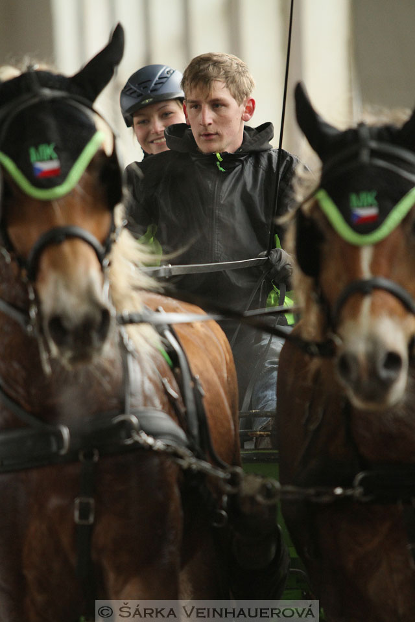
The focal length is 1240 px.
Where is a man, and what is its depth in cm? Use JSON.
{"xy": [220, 208], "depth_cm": 382.6}
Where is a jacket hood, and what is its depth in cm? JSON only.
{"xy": [248, 142], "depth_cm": 387.9}
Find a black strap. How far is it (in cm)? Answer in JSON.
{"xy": [201, 267], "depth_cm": 370.6}
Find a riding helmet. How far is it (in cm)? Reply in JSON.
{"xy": [149, 89], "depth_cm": 443.6}
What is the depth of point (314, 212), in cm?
272.6
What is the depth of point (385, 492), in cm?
272.1
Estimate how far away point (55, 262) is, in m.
2.599
